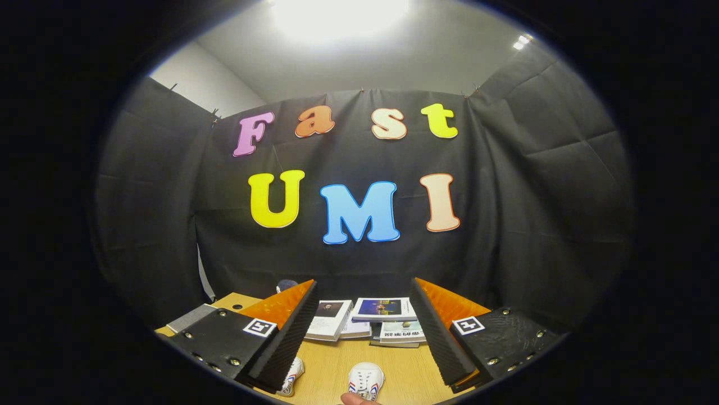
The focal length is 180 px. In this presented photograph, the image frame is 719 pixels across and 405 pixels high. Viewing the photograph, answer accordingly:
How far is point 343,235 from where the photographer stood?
32.47 inches

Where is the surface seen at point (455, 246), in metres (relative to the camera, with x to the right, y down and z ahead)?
(0.444, 0.203, 0.808)

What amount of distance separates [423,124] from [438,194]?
0.459 metres

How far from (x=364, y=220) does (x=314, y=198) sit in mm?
268

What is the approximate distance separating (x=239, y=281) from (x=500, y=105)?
1.859m

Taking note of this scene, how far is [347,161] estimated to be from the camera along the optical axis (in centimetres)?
87.0

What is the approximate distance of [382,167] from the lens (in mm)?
857

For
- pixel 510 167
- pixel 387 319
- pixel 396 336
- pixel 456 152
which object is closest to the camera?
pixel 396 336

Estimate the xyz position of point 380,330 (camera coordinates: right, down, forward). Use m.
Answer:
(0.052, 0.475, 0.504)

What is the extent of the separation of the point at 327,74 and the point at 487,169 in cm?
253.9

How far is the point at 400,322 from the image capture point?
530mm

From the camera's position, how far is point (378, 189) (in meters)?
0.844

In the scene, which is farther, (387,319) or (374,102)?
(374,102)

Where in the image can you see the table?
(331,365)

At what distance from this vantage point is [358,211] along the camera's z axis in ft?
2.740

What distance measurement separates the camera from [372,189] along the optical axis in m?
0.846

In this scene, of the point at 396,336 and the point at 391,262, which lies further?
the point at 391,262

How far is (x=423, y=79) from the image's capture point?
68.93 inches
